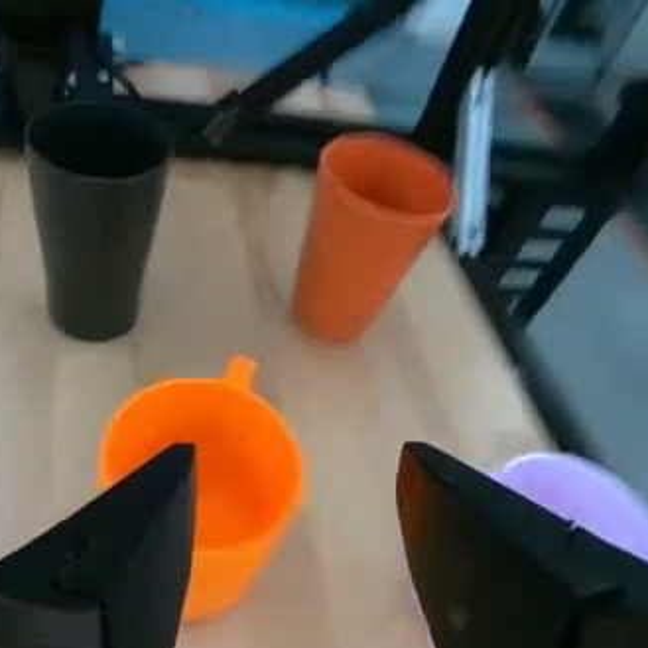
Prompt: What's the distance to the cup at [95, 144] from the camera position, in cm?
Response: 37.9

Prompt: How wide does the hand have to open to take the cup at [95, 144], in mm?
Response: 66

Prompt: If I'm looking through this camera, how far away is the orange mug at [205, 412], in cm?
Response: 31.5

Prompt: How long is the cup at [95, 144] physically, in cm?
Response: 14.6

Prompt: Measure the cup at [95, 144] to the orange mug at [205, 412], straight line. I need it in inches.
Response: 7.1

